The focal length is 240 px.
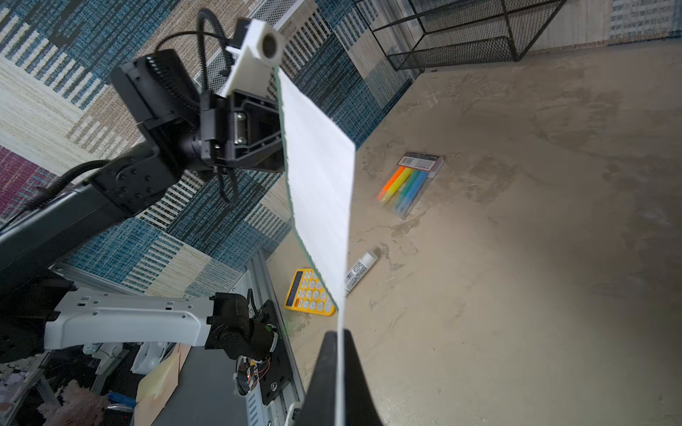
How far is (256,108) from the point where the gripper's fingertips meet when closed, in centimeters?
21.2

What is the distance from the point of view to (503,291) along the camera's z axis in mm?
295

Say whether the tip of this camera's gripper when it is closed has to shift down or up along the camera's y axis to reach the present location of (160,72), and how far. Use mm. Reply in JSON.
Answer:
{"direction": "up", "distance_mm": 182}

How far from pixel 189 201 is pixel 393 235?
0.539 metres

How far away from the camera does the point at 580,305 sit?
0.808 feet

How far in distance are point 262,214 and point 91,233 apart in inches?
18.13

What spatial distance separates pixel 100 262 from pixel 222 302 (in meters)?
0.413

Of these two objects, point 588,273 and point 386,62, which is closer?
point 588,273

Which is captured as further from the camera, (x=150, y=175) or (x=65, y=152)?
(x=65, y=152)

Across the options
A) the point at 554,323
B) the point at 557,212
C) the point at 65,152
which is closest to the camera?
the point at 554,323

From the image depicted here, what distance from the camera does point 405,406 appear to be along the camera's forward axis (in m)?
0.296

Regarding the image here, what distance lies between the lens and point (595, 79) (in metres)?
0.363

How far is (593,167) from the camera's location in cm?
30.3

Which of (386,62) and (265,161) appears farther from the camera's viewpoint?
(386,62)

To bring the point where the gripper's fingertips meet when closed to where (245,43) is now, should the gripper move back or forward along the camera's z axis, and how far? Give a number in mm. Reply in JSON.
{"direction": "forward", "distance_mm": 147}

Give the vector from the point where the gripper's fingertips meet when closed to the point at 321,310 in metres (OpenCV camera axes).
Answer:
(-0.028, 0.127, 0.357)

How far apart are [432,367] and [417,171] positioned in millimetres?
318

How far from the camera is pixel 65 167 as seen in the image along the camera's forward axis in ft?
1.678

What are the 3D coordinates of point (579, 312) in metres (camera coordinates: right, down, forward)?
(0.246, 0.098, 0.243)

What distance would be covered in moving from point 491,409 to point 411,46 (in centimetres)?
77.5

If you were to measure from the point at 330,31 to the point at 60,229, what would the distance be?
66.2 centimetres

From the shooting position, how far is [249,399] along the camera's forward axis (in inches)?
18.14

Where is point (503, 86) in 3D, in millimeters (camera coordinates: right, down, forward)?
(331, -231, 477)

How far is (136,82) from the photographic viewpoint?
0.244 meters

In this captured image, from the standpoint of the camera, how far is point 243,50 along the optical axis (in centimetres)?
24.0

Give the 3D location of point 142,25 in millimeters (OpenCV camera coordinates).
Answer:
(-396, -352, 486)

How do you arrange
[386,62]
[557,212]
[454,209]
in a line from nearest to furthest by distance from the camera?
1. [557,212]
2. [454,209]
3. [386,62]
